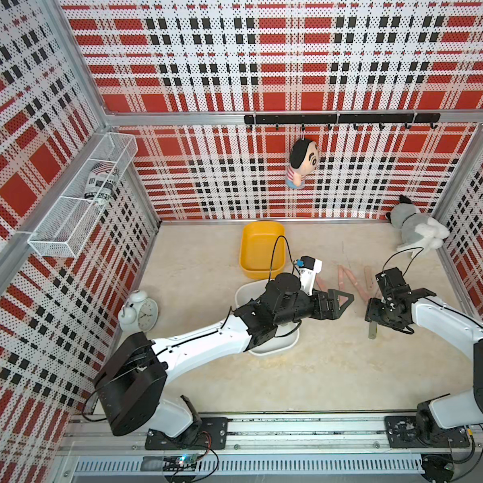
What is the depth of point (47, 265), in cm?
70.8
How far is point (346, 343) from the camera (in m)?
0.908
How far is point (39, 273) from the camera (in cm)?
68.7
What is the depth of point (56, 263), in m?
0.739
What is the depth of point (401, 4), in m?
0.715
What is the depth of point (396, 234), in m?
1.197
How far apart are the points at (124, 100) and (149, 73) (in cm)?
12.5
